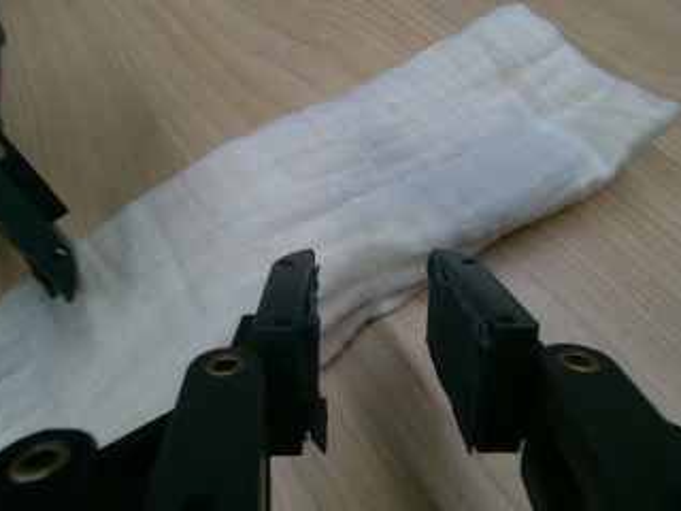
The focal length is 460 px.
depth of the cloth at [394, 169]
4.8 in

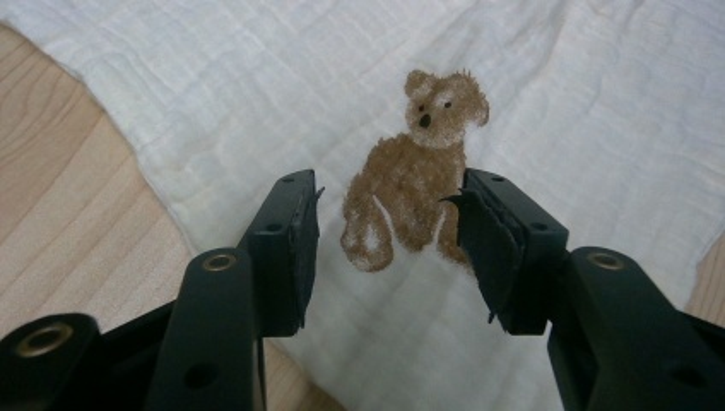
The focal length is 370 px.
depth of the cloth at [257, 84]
5.5 in

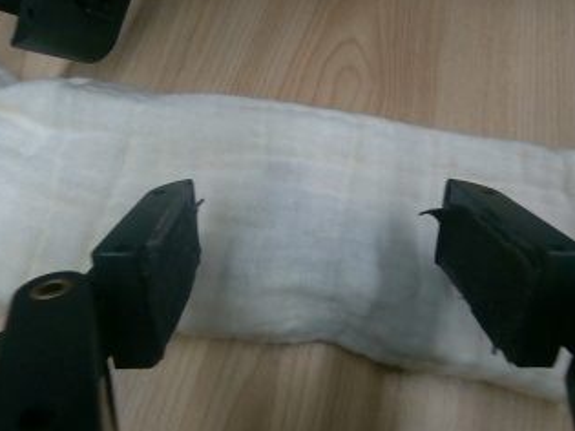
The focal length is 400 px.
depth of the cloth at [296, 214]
4.8 in

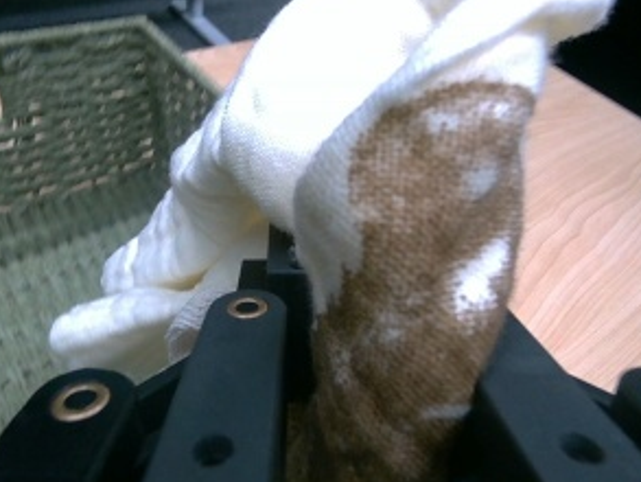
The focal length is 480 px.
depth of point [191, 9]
72.4 in

